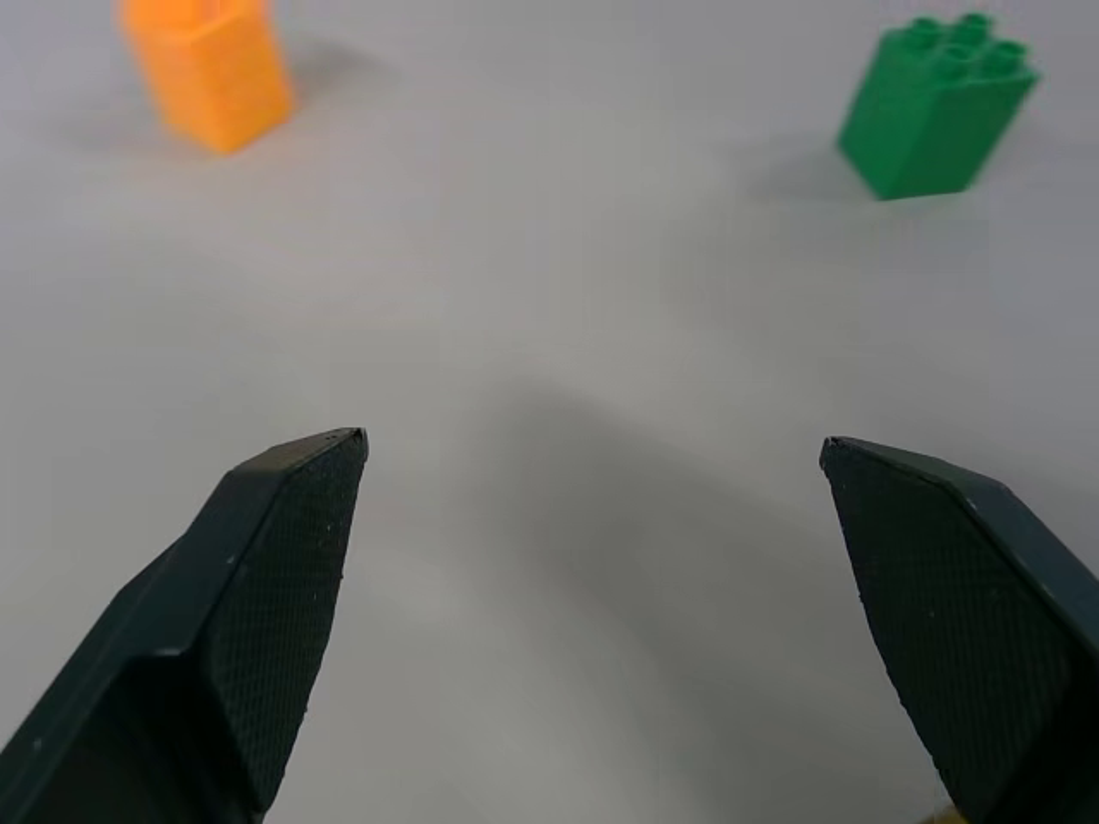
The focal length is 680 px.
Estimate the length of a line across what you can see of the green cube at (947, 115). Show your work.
Physical size ≈ 4.2 cm
Opposite edges: (871, 67), (994, 145)
Size in pixels = sqrt((994 - 871)^2 + (145 - 67)^2) = 146 px
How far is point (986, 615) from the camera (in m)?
0.066
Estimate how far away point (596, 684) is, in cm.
11.5
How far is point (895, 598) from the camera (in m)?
0.081
